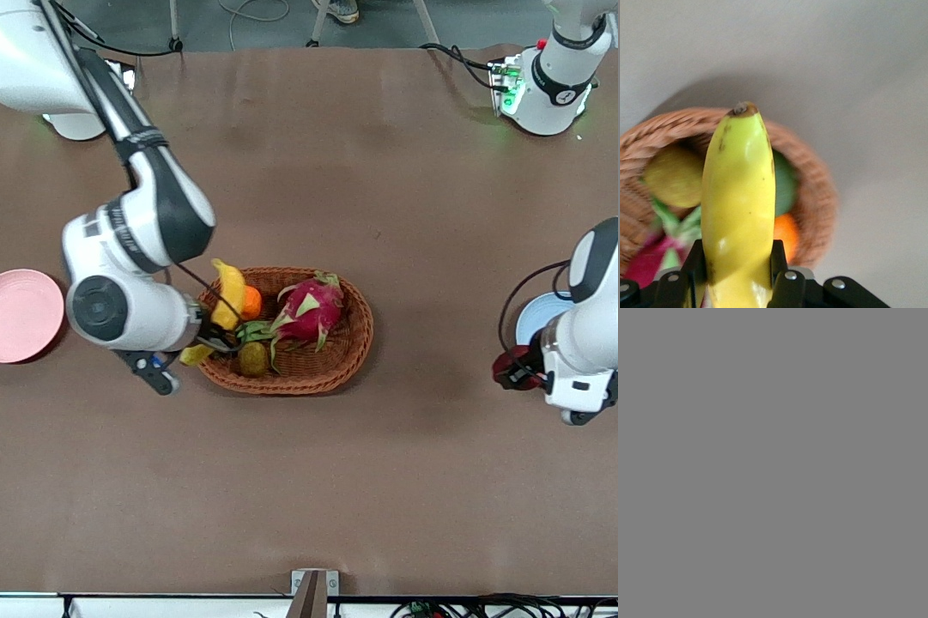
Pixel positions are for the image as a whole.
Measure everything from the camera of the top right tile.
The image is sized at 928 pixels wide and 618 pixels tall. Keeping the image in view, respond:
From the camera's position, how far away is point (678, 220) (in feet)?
0.943

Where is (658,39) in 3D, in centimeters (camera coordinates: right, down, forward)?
(-10.9, -10.9, 24.8)

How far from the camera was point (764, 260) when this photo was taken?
0.432 ft

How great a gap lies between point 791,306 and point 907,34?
0.275 metres

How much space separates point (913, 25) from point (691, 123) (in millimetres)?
229

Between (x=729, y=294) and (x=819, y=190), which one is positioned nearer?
(x=729, y=294)

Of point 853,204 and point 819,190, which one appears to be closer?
point 819,190

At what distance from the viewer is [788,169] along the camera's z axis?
0.816 feet

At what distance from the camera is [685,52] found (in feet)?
0.837

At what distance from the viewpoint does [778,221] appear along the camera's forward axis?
27.6cm

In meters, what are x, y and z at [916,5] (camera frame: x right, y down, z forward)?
(0.132, -0.139, 0.259)

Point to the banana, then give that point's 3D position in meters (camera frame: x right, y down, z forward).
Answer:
(737, 209), at (-0.017, 0.025, 0.121)

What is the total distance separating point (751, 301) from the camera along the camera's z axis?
133mm

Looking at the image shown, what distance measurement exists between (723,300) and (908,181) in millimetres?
285

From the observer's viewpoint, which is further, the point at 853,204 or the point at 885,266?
the point at 885,266

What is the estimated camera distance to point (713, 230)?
126mm

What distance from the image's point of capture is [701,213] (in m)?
0.134

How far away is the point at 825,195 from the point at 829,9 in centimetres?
17.4
